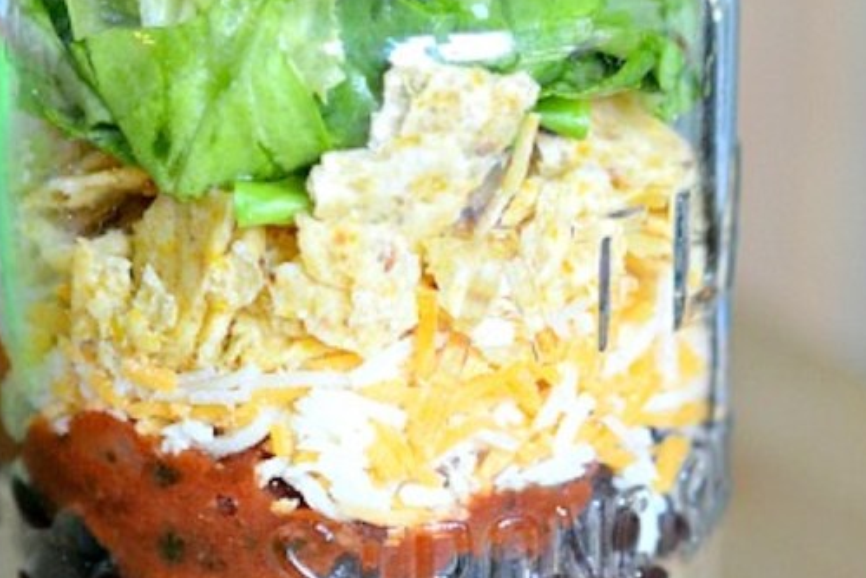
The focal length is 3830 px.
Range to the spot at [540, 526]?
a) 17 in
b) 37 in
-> a) 17 in
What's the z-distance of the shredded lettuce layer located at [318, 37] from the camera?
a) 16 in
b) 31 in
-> a) 16 in
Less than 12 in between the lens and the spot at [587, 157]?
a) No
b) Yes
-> a) No
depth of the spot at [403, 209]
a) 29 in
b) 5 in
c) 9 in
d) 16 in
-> d) 16 in
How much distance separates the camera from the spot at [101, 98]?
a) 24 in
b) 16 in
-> b) 16 in
